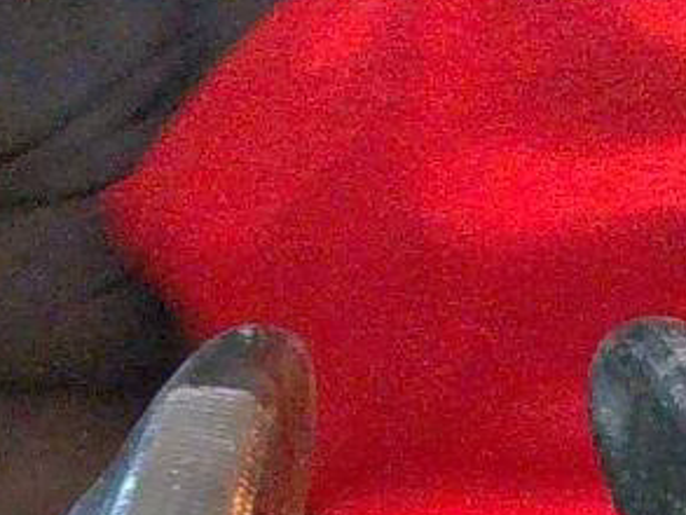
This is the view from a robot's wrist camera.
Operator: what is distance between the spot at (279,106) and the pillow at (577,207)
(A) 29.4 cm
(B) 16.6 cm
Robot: B
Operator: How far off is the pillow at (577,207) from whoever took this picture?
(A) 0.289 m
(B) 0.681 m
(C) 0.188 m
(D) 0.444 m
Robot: D
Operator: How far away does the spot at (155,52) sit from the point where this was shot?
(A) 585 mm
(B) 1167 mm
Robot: A
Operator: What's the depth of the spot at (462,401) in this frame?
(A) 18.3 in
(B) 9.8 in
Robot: A
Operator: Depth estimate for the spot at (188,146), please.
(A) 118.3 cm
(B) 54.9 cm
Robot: B
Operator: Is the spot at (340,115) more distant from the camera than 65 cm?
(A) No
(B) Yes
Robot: A
